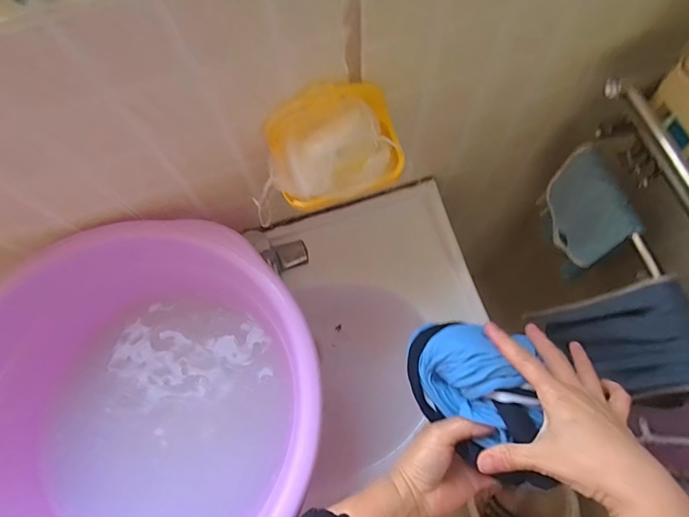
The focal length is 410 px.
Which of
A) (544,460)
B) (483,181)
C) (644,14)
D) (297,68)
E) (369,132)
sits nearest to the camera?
(544,460)

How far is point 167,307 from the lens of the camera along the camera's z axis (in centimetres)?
55.8

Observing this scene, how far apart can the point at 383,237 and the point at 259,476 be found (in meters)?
0.392

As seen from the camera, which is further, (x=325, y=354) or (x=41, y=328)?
(x=325, y=354)

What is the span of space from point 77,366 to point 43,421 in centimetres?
7.2

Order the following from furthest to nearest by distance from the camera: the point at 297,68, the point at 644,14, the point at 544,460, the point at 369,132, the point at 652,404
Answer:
the point at 652,404 > the point at 644,14 > the point at 369,132 > the point at 297,68 > the point at 544,460

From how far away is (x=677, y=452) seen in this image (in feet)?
1.728

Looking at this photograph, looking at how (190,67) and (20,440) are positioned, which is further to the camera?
(20,440)

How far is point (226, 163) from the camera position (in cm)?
47.7

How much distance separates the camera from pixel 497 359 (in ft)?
1.227

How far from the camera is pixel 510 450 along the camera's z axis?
1.153 ft

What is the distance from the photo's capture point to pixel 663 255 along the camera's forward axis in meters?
0.637

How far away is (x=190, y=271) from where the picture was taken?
0.532 metres

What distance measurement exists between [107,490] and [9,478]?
106 mm

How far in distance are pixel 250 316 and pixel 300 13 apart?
0.361 meters

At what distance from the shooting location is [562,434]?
33.1cm

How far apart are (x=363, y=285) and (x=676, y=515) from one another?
489mm

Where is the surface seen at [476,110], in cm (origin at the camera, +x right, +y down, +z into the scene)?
(17.0, -19.1, 52.2)

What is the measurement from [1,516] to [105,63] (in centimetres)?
49.9

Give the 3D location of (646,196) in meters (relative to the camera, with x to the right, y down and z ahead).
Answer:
(0.481, -0.098, 0.645)

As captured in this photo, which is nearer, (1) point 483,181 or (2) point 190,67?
(2) point 190,67

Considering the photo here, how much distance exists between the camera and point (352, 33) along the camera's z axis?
0.361 m

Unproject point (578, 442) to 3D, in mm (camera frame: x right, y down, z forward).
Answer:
(185, 145, 321)
